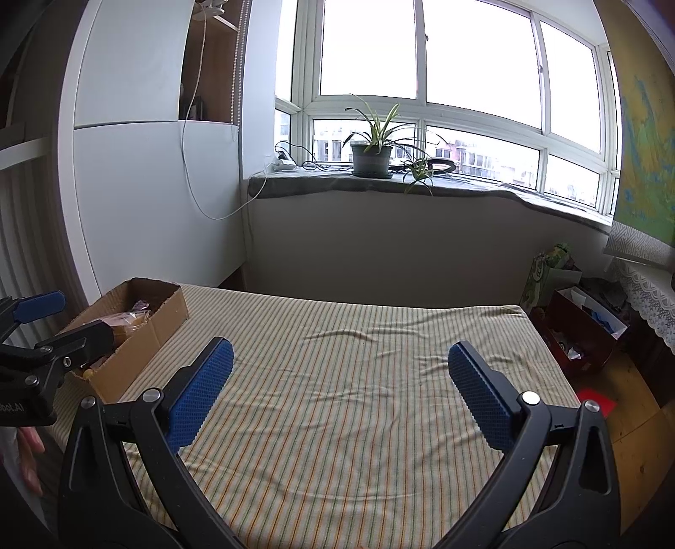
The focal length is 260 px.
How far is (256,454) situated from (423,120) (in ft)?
5.39

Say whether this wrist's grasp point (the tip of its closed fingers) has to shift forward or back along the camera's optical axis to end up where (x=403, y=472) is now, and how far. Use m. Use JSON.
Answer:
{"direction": "forward", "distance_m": 0.065}

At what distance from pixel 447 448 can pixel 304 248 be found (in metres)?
0.77

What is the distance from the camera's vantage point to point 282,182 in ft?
2.71

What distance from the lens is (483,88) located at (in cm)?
116.3

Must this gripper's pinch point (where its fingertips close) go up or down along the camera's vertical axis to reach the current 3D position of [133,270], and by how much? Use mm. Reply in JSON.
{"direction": "up", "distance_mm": 29}

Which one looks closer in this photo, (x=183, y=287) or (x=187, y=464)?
(x=187, y=464)

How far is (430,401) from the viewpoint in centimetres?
28.0

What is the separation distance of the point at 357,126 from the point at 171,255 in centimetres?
130.1

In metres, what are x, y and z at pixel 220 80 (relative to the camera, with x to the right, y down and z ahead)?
(-0.411, -0.647, 0.663)

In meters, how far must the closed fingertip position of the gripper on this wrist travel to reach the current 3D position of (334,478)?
0.18

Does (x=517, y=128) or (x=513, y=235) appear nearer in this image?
(x=513, y=235)

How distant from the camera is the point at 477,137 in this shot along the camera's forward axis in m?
1.30

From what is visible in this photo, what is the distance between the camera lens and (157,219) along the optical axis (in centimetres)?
49.6

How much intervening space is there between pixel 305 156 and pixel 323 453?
1.54 meters

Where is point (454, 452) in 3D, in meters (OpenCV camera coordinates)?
(0.125, 0.200, 0.206)

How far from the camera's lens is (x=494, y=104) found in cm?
119.3

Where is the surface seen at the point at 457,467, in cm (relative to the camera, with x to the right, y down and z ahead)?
(12.3, 20.9, 18.8)

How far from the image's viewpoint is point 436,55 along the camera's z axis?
1120mm

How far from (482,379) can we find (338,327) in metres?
0.36

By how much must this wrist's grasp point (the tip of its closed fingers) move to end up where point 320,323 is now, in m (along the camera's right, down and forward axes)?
(-0.032, 0.059, 0.300)

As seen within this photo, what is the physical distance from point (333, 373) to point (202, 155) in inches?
26.26

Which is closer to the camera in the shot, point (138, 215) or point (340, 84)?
point (138, 215)

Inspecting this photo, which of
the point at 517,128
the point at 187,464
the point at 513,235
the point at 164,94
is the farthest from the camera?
the point at 517,128

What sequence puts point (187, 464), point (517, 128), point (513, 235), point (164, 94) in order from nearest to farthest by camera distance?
point (187, 464), point (164, 94), point (513, 235), point (517, 128)

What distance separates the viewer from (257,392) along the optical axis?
289mm

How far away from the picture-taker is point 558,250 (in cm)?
68.2
